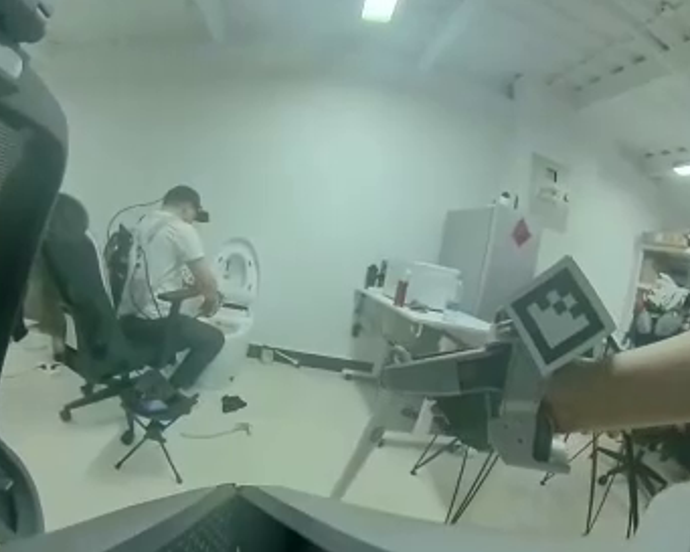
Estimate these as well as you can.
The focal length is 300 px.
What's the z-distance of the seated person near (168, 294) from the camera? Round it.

1.1 metres

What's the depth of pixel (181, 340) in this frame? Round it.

1.3 metres

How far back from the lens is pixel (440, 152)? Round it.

2.7 metres

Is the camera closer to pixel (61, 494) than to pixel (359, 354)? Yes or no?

yes

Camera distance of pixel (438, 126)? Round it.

2.7 metres

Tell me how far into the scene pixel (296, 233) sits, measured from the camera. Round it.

2.5 metres

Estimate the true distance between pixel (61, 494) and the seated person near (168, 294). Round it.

0.9 metres

